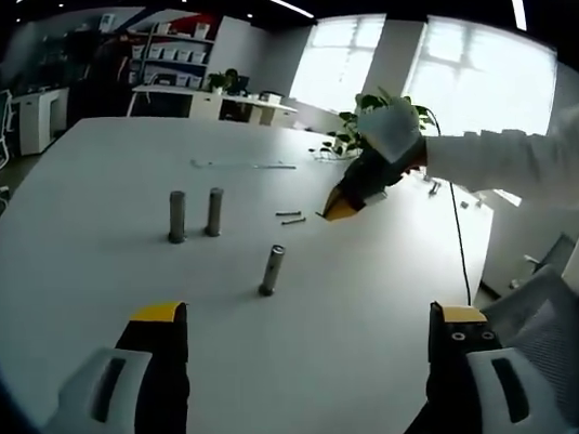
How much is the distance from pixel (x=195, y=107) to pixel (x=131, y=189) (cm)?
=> 260.0 centimeters
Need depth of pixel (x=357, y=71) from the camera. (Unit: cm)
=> 278.6 centimeters
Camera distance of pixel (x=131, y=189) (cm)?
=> 33.4 centimeters
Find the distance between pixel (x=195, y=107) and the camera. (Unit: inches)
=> 95.1 inches
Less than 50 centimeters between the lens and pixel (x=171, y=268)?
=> yes
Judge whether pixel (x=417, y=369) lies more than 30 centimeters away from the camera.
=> no
